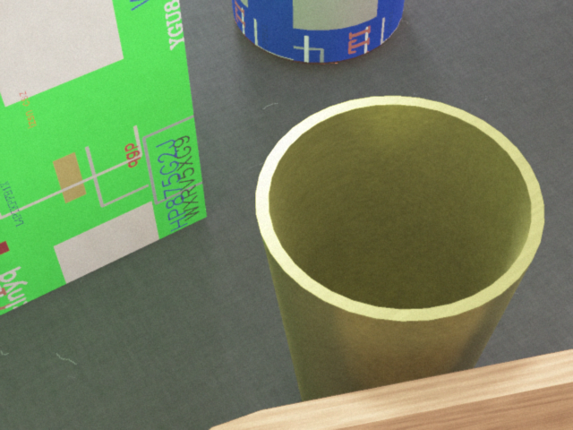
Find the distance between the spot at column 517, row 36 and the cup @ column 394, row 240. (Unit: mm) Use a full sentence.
The distance from the spot at column 517, row 36 to the cup @ column 394, row 240 is 161 mm.
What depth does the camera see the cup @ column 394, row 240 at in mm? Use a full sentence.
Seen from the camera, the cup @ column 394, row 240 lies at a depth of 294 mm.
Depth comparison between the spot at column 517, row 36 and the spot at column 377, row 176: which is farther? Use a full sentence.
Checking the spot at column 517, row 36 against the spot at column 377, row 176, the farther from the camera turns out to be the spot at column 517, row 36.
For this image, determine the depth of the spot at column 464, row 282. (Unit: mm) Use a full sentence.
From the viewpoint of this photo, the spot at column 464, row 282 is 285 mm away.
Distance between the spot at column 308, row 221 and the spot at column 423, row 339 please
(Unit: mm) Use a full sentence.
From the spot at column 308, row 221 to the spot at column 423, row 339 it is 62 mm.
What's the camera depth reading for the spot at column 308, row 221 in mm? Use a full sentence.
The spot at column 308, row 221 has a depth from the camera of 274 mm.
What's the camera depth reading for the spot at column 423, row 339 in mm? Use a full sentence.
The spot at column 423, row 339 sits 225 mm from the camera.
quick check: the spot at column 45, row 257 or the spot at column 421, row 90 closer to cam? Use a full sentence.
From the camera's viewpoint, the closer of the spot at column 45, row 257 and the spot at column 421, row 90 is the spot at column 45, row 257.
